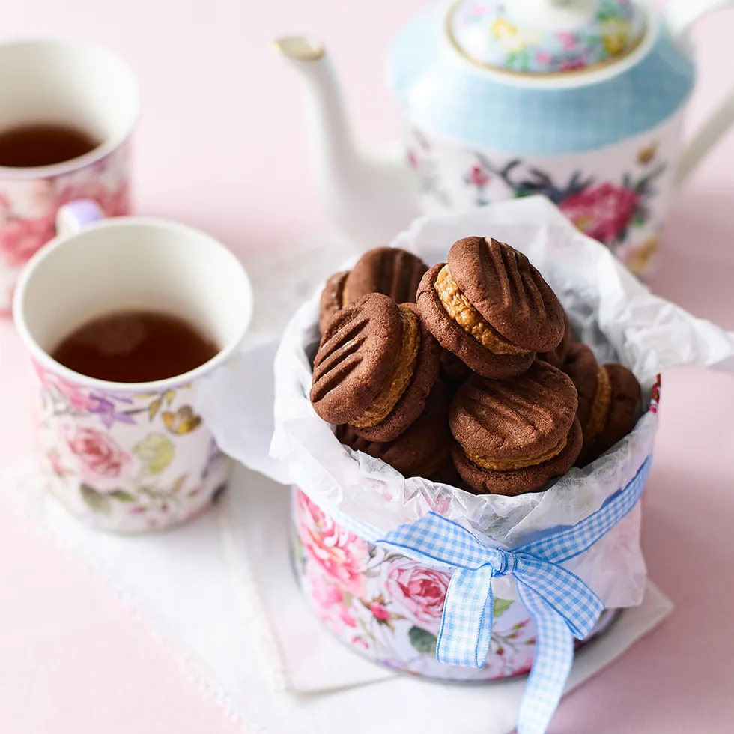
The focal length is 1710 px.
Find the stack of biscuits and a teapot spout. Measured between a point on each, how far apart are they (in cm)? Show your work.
Stack of biscuits: pixel (463, 371), depth ≈ 58.6 cm
Teapot spout: pixel (340, 162), depth ≈ 72.1 cm
Offset in the image plane ≈ 9.9 cm
Depth offset = 72.1 - 58.6 = 13.5 cm
Straight-line distance = √(offset in the image plane² + depth offset²) = √(9.9² + 13.5²) = 16.7 cm
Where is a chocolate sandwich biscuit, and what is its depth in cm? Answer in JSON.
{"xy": [490, 307], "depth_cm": 54.0}
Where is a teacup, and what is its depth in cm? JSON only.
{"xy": [128, 422], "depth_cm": 62.7}
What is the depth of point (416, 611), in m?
0.599
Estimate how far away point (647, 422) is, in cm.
57.8
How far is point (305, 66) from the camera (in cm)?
69.1
